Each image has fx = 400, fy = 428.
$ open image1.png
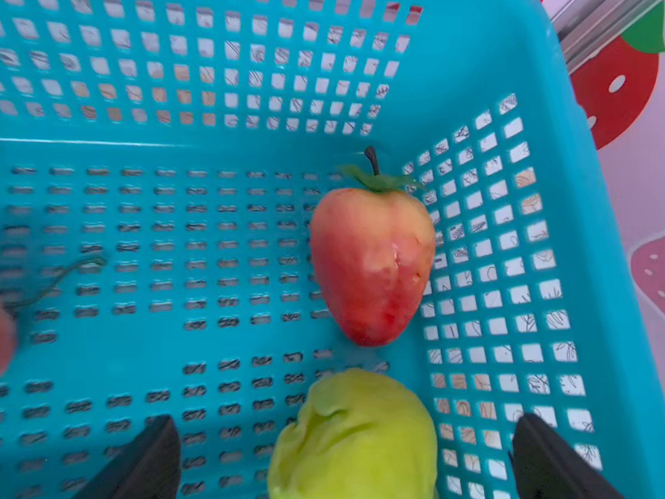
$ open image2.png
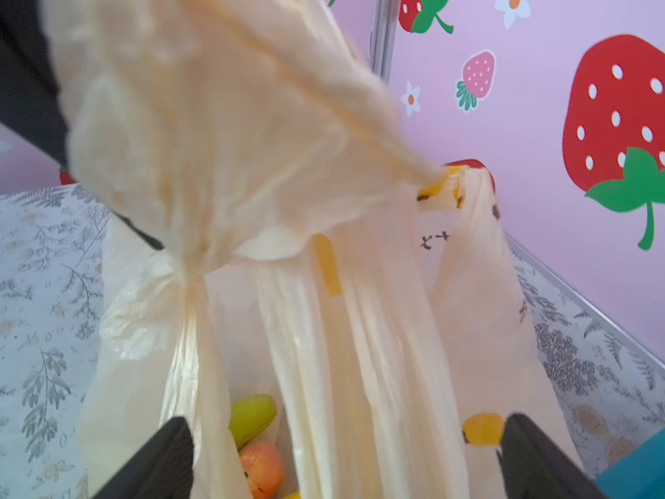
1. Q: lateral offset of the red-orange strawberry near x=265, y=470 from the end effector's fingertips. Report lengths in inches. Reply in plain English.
Approximately 2 inches to the left.
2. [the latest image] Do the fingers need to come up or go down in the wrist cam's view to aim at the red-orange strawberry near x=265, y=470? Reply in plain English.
Down from the camera's view.
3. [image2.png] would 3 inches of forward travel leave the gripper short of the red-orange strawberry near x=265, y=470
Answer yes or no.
Yes.
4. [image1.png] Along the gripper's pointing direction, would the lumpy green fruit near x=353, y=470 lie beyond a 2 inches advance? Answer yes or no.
No.
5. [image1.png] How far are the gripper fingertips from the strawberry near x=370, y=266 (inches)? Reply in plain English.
It measures 3 inches.
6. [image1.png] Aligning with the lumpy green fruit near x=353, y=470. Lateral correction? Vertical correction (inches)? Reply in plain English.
0 inches to the right and 2 inches down in the tool frame.
